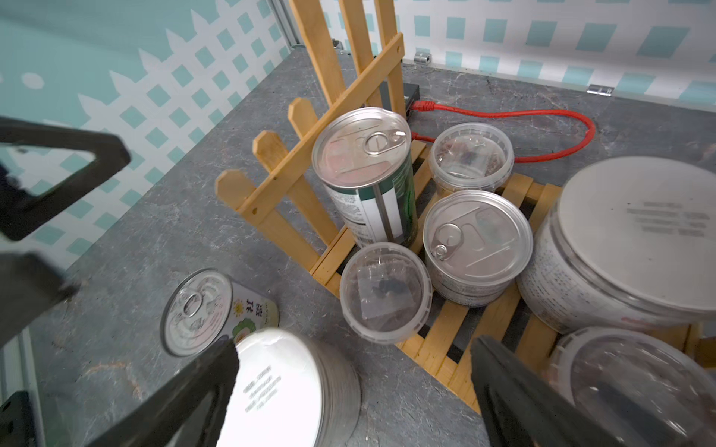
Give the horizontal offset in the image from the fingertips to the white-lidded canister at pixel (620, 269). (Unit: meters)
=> right 0.133
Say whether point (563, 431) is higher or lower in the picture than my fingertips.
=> lower
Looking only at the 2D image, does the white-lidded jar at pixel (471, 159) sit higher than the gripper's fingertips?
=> yes
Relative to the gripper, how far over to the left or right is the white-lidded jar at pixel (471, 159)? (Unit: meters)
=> right 0.106
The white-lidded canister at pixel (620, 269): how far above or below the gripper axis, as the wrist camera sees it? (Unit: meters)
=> up 0.010
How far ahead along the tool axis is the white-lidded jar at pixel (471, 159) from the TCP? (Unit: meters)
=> 0.166
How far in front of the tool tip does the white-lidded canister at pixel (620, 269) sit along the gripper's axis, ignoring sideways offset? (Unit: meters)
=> 0.040
